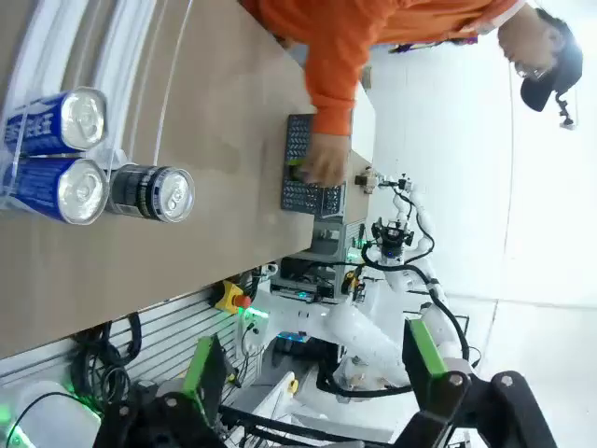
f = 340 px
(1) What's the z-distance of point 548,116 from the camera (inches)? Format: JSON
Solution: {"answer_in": 153.2}
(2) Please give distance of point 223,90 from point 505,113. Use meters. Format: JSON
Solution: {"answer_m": 5.031}
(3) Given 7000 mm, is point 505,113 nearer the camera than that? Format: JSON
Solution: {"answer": true}
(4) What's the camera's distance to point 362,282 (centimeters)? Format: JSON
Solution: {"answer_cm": 324.2}
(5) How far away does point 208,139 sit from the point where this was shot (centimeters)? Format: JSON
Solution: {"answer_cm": 59.1}
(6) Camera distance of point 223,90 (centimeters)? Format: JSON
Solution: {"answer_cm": 60.6}
